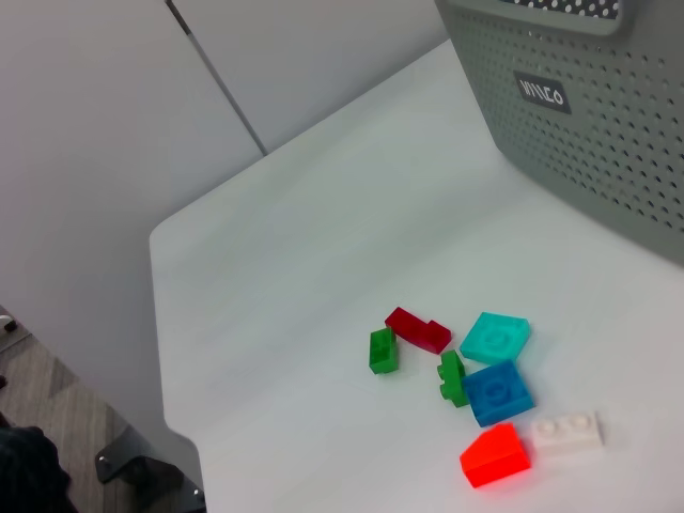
depth to the bin wall seen at <599, 119>: 34.9 cm
more distant: the spot at <517, 244> or the spot at <420, 400>: The spot at <517, 244>
depth reading for the spot at <377, 481>: 36.8 cm
the spot at <179, 242> z distance from camera: 75.6 cm
